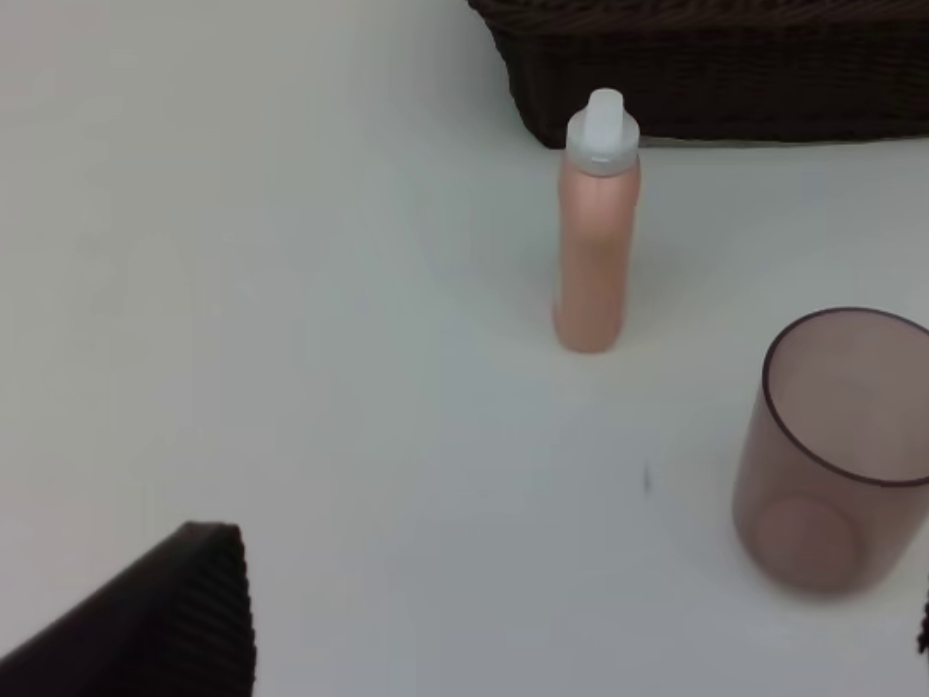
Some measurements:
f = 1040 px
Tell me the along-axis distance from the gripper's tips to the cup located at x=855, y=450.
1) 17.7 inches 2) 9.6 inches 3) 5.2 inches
2
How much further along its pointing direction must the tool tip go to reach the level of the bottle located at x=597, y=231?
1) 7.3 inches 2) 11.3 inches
2
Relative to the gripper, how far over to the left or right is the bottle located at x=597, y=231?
Right 0.5 inches.
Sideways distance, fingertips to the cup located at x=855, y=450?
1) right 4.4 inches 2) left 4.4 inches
1
